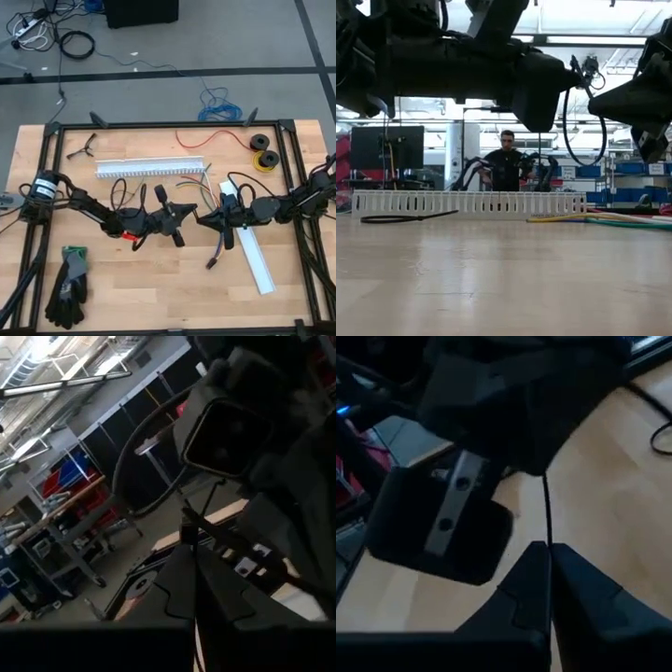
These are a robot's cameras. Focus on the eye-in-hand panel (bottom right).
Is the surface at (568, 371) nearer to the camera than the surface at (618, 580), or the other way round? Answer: the surface at (568, 371)
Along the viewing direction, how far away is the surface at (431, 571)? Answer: around 17.0 cm
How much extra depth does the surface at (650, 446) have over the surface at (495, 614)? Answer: around 31.6 cm
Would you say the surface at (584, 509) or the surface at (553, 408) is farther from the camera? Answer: the surface at (584, 509)
